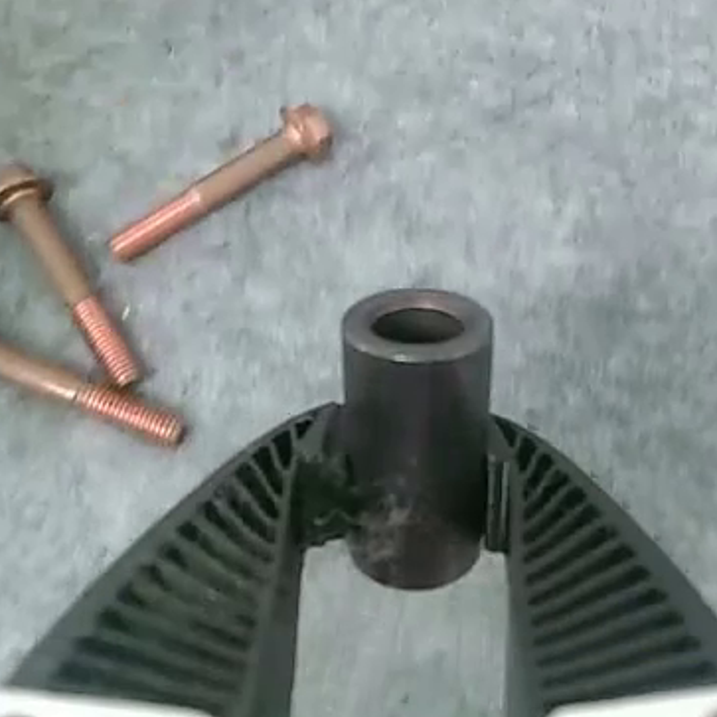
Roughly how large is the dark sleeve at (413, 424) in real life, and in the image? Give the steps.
Actual size ~ 4.2 cm
Endpoints: (408, 589), (418, 289)
Size in the image = sqrt((418 - 408)**2 + (589 - 289)**2) = 300 px
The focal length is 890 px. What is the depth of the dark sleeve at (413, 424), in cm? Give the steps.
Depth = focal length * actual size / size in the image = 890 * 4.2 / 300 = 12.5 cm
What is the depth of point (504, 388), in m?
0.27
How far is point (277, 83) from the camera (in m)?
0.30
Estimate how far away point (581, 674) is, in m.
0.09
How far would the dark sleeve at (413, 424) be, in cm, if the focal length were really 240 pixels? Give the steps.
Depth = focal length * actual size / size in the image = 240 * 4.2 / 300 = 3.4 cm
